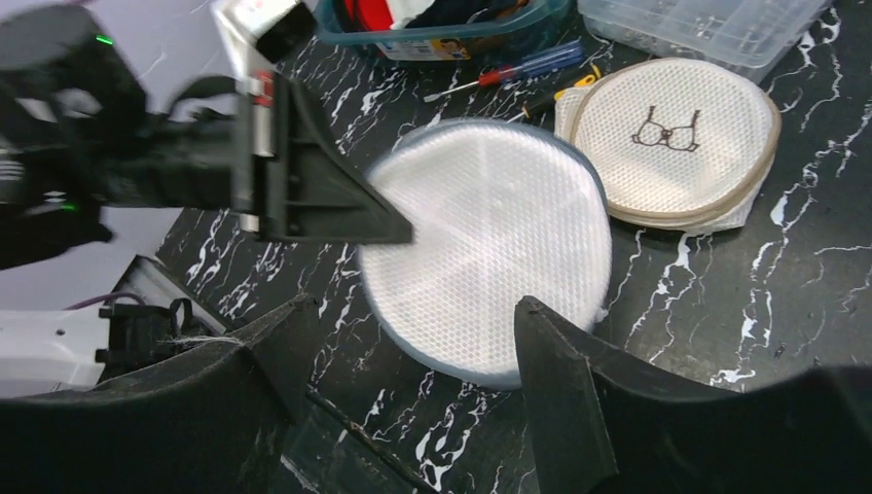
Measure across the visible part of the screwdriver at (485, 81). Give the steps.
Real size ~ 19.9 cm
Edge pixels: (424, 101), (582, 50)
Size in pixels = sqrt((582 - 424)**2 + (101 - 50)**2) = 166 px
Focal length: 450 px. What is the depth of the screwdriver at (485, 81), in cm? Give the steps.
Distance = focal length * real size / size in pixels = 450 * 19.9 / 166 = 53.9 cm
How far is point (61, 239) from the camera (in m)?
0.270
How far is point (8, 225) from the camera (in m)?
0.252
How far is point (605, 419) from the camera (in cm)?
7.1
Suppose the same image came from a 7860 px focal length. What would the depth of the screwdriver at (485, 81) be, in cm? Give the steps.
Distance = focal length * real size / size in pixels = 7860 * 19.9 / 166 = 942.3 cm
